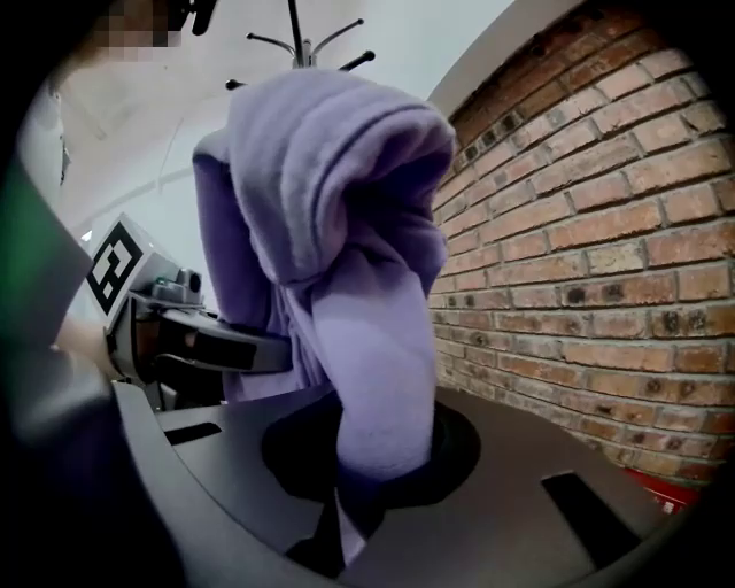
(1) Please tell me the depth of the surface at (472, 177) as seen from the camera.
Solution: 39 cm.
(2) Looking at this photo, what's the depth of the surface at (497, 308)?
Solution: 40 cm.
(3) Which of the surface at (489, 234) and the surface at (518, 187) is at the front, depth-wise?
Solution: The surface at (518, 187).
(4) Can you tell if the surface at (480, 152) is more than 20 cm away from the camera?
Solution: Yes.
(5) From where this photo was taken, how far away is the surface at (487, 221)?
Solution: 38 cm.
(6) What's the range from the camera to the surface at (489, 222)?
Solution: 38 cm.
